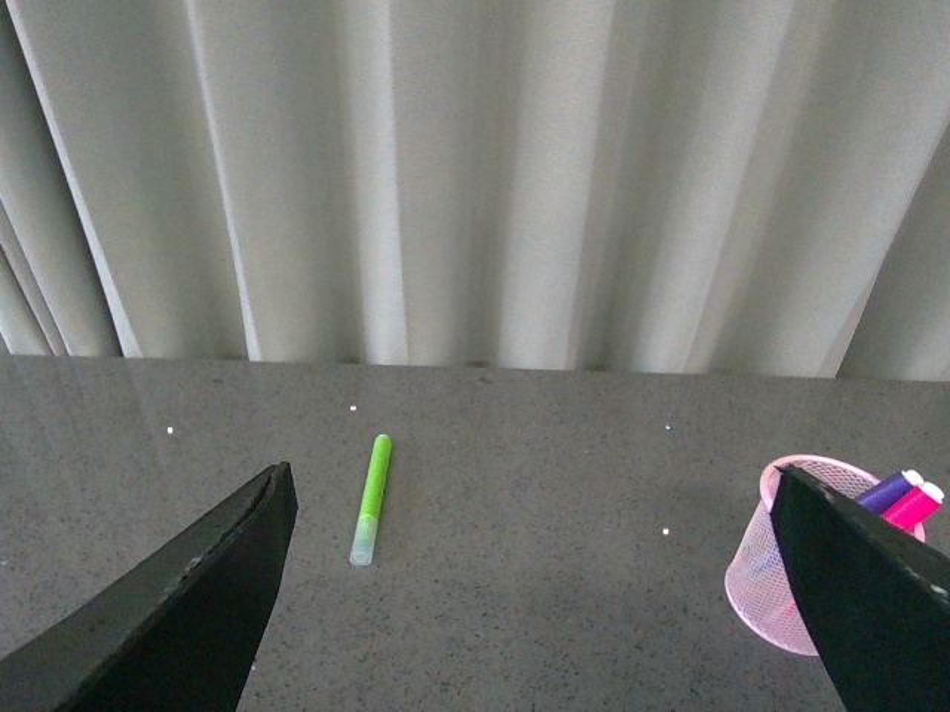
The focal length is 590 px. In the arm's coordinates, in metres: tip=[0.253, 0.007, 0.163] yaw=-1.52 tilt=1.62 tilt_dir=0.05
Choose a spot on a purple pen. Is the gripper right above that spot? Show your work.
Purple pen: at (891, 491)
Spot straight below the gripper: below the picture
Gap right in the picture ≈ 0.232 m
Gap up in the picture ≈ 0.180 m
Picture right, in the arm's axes = (cos(yaw), sin(yaw)) = (cos(-1.52), sin(-1.52)) = (0.051, -0.999)
Picture up, in the arm's axes = (-sin(yaw), cos(yaw)) = (0.999, 0.051)
Move = gap right * picture right + gap up * picture up = 0.232 * (0.051, -0.999) + 0.180 * (0.999, 0.051) = (0.192, -0.223) m
Target = tip + move = (0.253, 0.007) + (0.192, -0.223) = (0.445, -0.216) m
Length of the move = sqrt(0.192^2 + (-0.223)^2) = 0.294 m
Lined up (within 0.02 m)? 0.294 >= 0.02, so no
